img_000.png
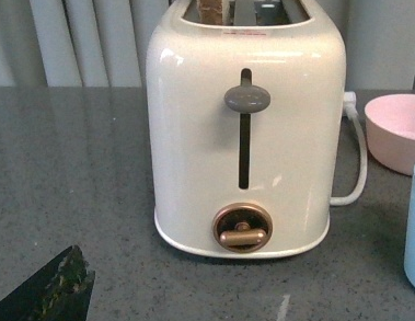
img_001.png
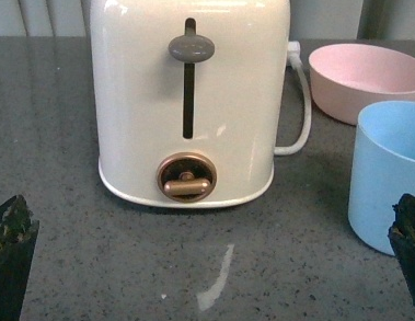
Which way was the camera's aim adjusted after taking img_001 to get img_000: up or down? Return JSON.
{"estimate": "up"}
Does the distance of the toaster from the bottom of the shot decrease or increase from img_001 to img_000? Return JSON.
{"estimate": "decrease"}
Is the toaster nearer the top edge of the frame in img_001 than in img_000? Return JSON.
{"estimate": "yes"}
